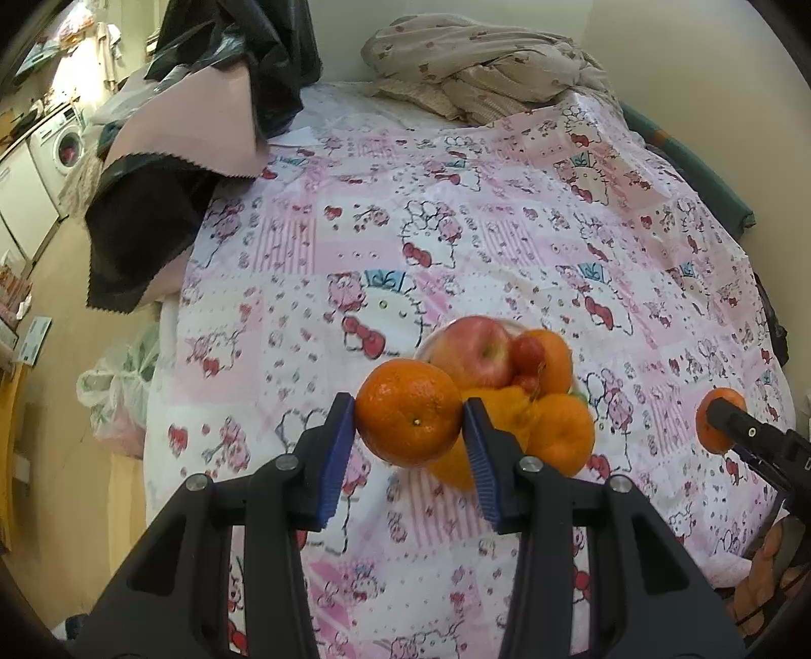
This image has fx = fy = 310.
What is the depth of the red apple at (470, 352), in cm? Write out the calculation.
True size: about 7.4 cm
Opposite edges: (430, 354), (509, 351)
Size in pixels = sqrt((509 - 430)^2 + (354 - 351)^2) = 79 px
Distance from the camera = focal length * true size / size in pixels = 310 * 7.4 / 79 = 29.0 cm
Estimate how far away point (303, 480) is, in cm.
7.1
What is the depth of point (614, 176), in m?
0.54
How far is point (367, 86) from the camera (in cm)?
98.3
